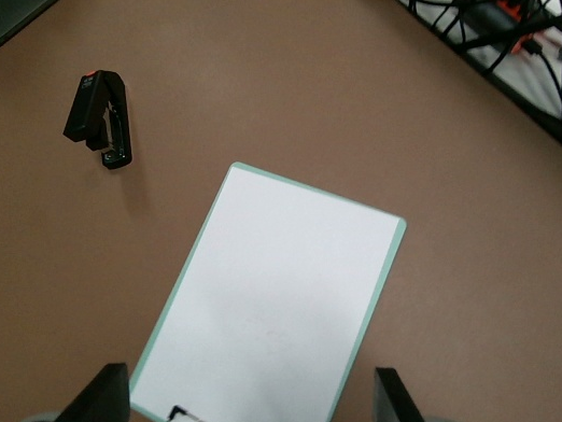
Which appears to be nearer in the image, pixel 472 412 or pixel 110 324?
pixel 472 412

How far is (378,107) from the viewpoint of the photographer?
0.498m

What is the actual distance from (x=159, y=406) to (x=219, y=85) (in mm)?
402

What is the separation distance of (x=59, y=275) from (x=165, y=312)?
0.163 metres

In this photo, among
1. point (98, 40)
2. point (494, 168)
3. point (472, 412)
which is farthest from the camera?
point (98, 40)

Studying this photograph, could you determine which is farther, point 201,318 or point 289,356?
point 201,318

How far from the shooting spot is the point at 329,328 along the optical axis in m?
0.434

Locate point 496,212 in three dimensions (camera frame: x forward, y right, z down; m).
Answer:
(0.431, 0.225, 0.002)

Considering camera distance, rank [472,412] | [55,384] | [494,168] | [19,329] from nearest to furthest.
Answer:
[472,412] → [494,168] → [55,384] → [19,329]

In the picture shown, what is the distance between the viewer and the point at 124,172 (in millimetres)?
557

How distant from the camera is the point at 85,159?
579 mm

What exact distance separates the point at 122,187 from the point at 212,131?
0.141 m

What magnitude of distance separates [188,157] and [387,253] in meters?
0.275

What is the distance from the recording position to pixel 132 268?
20.16 inches

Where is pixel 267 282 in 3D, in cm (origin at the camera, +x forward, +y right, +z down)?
(46.5, -1.5, 8.0)

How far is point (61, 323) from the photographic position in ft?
1.684

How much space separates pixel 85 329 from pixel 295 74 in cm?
41.2

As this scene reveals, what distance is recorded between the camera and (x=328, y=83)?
1.715ft

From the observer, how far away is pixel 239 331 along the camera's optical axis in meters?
0.456

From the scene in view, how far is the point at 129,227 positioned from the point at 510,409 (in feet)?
1.522

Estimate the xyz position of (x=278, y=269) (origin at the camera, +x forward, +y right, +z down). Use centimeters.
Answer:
(46.7, -0.3, 6.6)

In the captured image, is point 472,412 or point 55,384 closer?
point 472,412

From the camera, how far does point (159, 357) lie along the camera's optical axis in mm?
469
